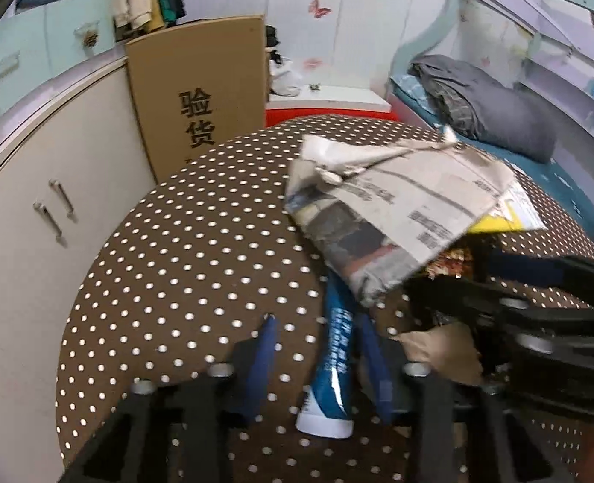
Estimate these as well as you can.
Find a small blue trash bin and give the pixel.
This image doesn't seem to have a small blue trash bin in it.

